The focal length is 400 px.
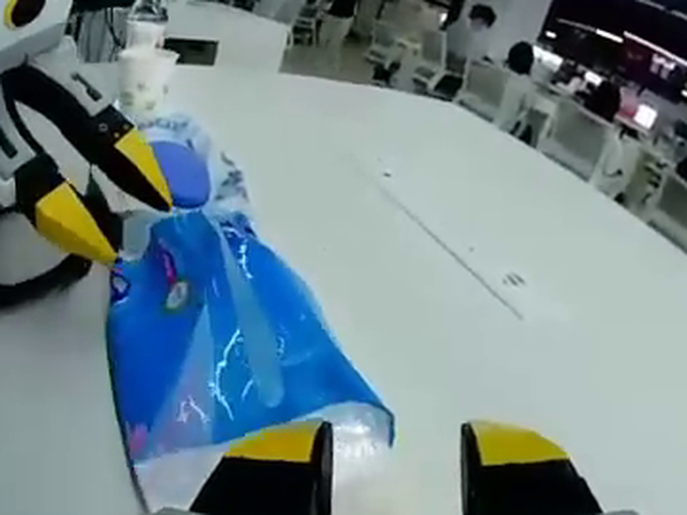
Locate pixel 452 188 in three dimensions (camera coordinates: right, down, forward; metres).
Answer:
(0.137, -0.087, 0.494)

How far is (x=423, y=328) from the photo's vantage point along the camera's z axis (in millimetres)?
264

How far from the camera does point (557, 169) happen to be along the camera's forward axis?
803 mm

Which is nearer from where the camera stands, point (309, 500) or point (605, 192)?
point (309, 500)

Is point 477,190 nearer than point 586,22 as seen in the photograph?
Yes

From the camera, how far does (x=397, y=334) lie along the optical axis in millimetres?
255

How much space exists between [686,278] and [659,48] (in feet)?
10.532

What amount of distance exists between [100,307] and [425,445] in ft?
0.640

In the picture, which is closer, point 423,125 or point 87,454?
point 87,454

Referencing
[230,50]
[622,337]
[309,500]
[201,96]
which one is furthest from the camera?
[230,50]

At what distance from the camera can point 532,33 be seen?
412.3 cm

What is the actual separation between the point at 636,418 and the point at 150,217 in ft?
1.190

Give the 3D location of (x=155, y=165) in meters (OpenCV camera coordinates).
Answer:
(-0.094, -0.044, 0.184)

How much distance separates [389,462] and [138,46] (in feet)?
1.633

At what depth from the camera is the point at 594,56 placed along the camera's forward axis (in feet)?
9.267

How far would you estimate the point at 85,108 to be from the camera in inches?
6.81

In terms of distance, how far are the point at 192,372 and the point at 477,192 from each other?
0.460m

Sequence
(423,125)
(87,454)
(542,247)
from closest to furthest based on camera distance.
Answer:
(87,454) → (542,247) → (423,125)

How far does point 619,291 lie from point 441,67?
336.5 centimetres

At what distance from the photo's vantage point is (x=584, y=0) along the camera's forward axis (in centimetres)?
363.0

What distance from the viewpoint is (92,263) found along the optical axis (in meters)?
0.228

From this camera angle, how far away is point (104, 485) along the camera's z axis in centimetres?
12.9

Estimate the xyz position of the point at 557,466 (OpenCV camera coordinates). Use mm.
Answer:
(48, 49, 76)
